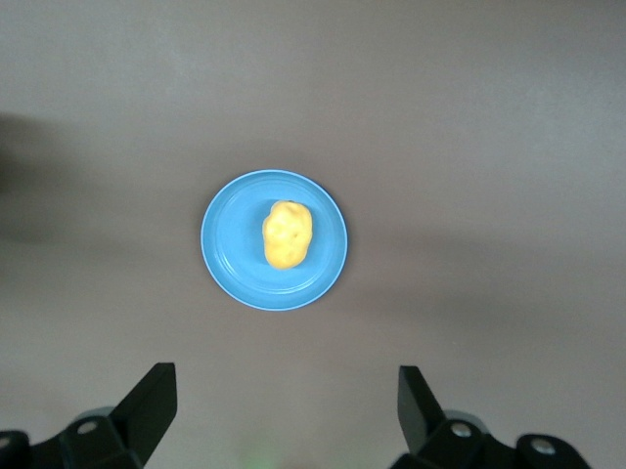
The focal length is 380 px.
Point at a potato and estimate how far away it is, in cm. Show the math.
Pixel: (287, 234)
Edges: (287, 201), (287, 268)
Apparent size = 268 − 201 = 67 px
Real size ≈ 8.6 cm
Depth = focal length × real size / apparent size = 380 × 8.6 / 67 = 48.8 cm
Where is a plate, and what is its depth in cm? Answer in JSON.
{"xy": [226, 244], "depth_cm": 53.1}
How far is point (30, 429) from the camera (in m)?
0.628
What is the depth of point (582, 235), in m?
0.528
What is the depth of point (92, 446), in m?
0.098
